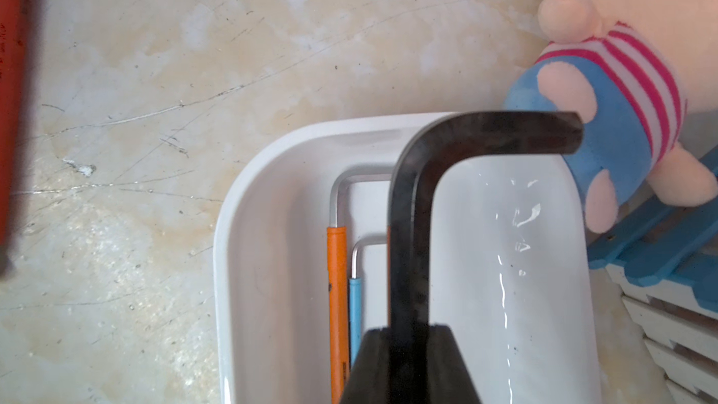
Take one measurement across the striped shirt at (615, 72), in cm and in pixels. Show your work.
True size ≈ 6.7 cm
Edge pixels: (581, 42), (680, 129)
Size in the image = sqrt((680 - 581)^2 + (129 - 42)^2) = 132 px
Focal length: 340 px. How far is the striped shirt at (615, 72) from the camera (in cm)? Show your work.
Distance from the camera = focal length * true size / size in the image = 340 * 6.7 / 132 = 17.3 cm
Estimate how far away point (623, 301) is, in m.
0.240
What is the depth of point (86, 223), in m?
0.184
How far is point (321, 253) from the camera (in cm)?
20.1
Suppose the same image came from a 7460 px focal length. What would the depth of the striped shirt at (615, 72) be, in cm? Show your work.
Distance from the camera = focal length * true size / size in the image = 7460 * 6.7 / 132 = 378.7 cm
